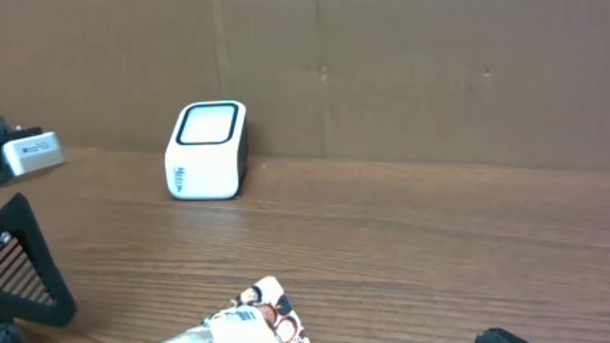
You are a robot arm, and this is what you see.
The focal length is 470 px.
What is the direct line distance between the spot at pixel (405, 109) and the spot at pixel (157, 246)? Give it in millimeters. A rough figure will do.
=> 345 mm
Compute the depth of the spot at pixel (589, 309) in camera coordinates. Give it in millimeters. A rough figure will do.
=> 365 mm
Tell me the distance from the viewpoint to the spot at pixel (414, 111). Give it in millimeters. A rough figure will do.
=> 601 mm
What's the straight distance from the spot at pixel (116, 195) over to the spot at pixel (487, 181)? Give it in millimeters. A rough figure will do.
=> 452 mm
is the spot at pixel (157, 246) behind the spot at pixel (116, 195) depth-wise
True or false?
=> False
What depth would a depth sensor at the camera report for the spot at pixel (247, 198)? Give it in millimeters. A rough figure will do.
=> 556 mm
For this image, determine the depth of the spot at pixel (487, 181). Give it in millimeters. A rough figure will do.
=> 563 mm
distance camera the spot at pixel (405, 109)
Give it in millimeters. A rough figure will do.
=> 603 mm
